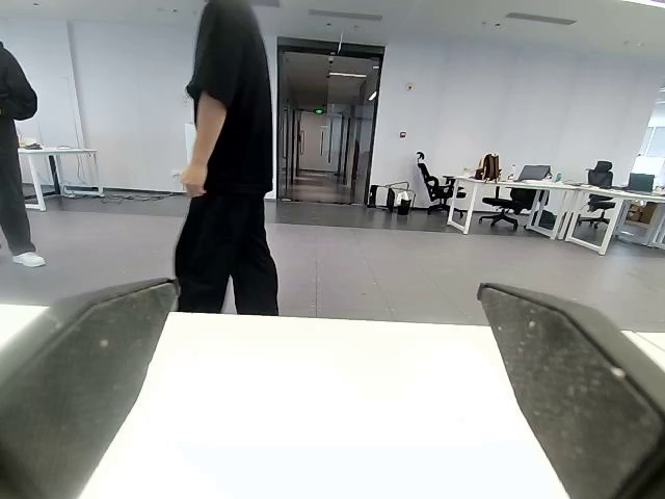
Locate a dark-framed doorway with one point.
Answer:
(328, 120)

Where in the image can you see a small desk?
(58,152)

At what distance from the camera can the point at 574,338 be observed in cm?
6.5

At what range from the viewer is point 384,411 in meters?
0.311

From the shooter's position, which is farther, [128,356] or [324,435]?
[324,435]

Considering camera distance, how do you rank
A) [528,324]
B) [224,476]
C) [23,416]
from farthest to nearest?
[224,476]
[528,324]
[23,416]

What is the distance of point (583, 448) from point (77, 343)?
0.339 feet

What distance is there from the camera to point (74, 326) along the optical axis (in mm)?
63

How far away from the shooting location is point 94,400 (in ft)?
0.220

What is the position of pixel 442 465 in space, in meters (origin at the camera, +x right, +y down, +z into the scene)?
(0.092, 0.163, 0.261)

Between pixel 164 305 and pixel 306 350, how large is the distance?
307 millimetres

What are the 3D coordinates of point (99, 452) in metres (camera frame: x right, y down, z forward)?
(-0.051, 0.040, 0.068)

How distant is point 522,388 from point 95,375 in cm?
9.8

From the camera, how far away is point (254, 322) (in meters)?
0.434

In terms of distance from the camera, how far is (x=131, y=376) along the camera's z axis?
3.08 inches

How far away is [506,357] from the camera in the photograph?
0.085 meters

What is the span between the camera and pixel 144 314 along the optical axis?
0.274 ft

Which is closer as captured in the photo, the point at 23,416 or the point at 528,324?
the point at 23,416

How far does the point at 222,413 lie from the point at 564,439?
0.290 m
